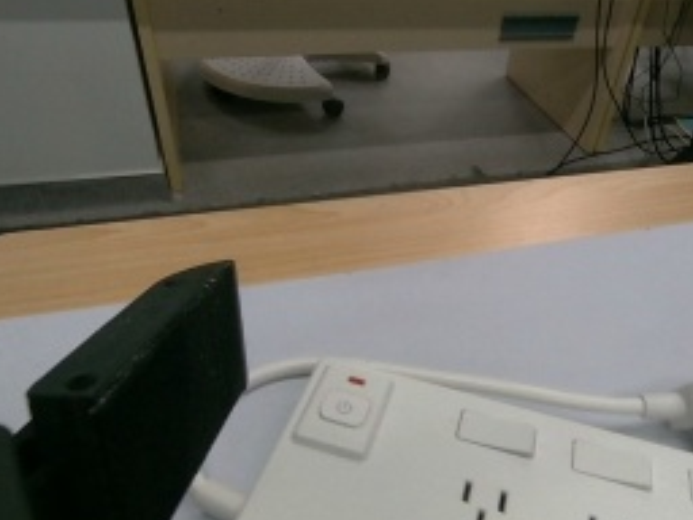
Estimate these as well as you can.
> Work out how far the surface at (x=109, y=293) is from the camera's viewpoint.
34.5 cm
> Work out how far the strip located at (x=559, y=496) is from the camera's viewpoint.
20.0 cm
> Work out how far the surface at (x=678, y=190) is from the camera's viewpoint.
43.9 cm
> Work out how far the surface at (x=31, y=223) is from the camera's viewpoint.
138.1 cm
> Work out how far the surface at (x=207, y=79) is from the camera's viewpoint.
184.6 cm
